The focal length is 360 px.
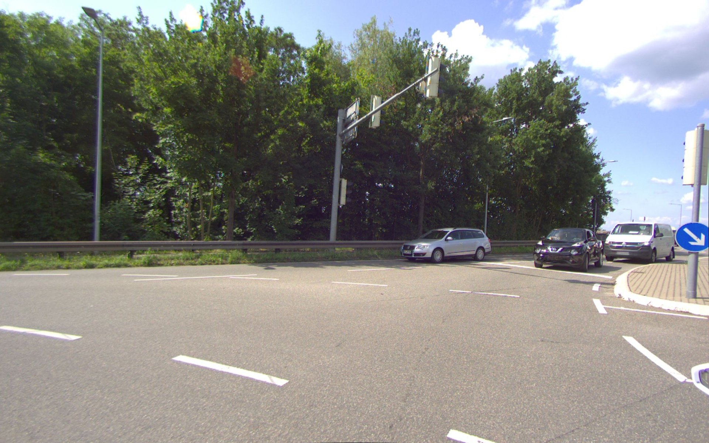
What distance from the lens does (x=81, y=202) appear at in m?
15.3

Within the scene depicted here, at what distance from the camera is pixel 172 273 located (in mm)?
10060

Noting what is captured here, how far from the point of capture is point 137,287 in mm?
7628

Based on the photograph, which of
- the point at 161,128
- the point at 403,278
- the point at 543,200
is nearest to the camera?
the point at 403,278

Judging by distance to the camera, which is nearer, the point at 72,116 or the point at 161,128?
the point at 161,128

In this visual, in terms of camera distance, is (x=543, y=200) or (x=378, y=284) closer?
(x=378, y=284)

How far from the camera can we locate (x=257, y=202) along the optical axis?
67.9 ft

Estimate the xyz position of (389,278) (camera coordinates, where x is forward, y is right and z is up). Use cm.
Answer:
(968, 84, -139)

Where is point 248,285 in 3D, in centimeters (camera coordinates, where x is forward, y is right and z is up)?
(819, -245, -132)

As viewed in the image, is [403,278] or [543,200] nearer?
[403,278]

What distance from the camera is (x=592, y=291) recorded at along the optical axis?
850cm

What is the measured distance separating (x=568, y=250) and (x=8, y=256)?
18356 mm

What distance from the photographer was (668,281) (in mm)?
9234

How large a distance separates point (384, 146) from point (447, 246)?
6793 mm

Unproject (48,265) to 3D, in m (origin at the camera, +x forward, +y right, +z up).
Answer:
(11.19, -9.49, -1.22)

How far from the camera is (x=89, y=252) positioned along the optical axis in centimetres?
1433

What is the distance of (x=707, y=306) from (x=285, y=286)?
8.27m

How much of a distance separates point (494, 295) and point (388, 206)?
60.2 feet

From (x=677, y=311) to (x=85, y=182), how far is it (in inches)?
1102

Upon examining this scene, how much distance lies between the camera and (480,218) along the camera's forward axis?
1109 inches

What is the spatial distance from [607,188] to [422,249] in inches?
1171

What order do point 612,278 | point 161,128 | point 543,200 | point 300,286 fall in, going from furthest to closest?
1. point 543,200
2. point 161,128
3. point 612,278
4. point 300,286

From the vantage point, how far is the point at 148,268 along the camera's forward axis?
11.1 metres
